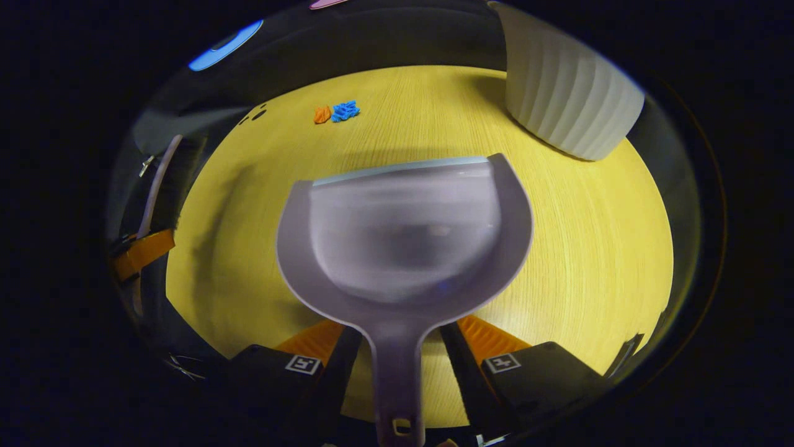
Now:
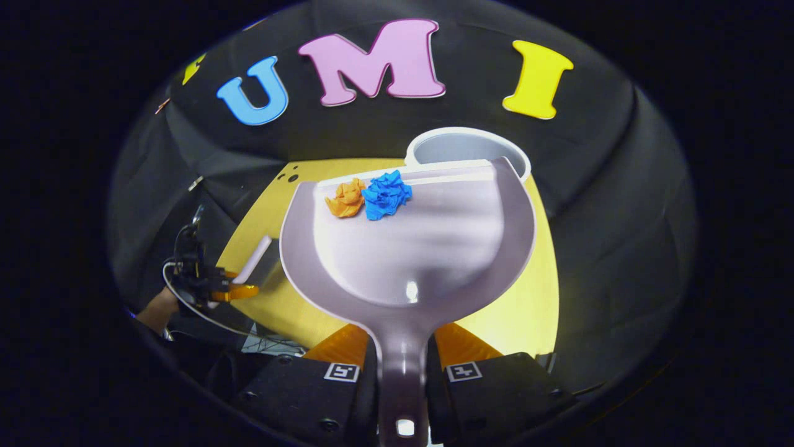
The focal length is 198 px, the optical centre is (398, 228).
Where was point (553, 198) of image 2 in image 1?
hidden
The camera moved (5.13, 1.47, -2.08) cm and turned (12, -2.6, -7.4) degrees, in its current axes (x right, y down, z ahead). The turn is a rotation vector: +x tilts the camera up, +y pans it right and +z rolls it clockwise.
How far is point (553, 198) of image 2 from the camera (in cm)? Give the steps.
In image 1: hidden, so can't triangulate
Estimated depth ≈ 48.2 cm
